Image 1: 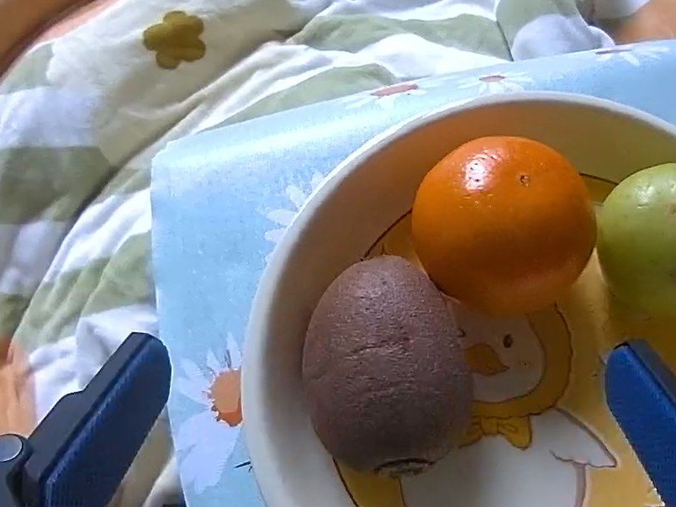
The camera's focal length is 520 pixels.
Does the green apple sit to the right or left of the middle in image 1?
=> Right
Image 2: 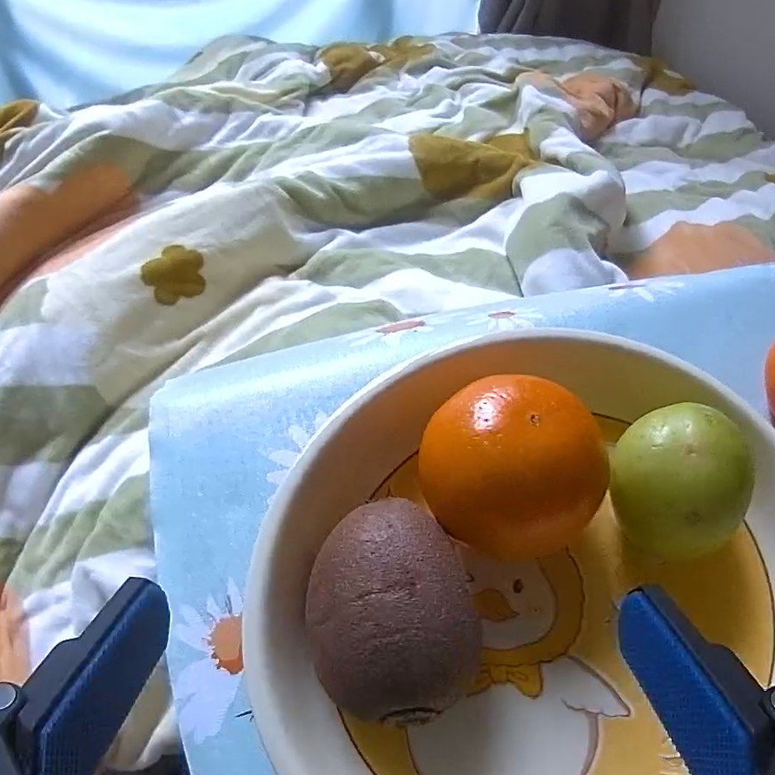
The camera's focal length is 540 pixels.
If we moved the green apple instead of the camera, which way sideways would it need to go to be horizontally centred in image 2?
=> Left
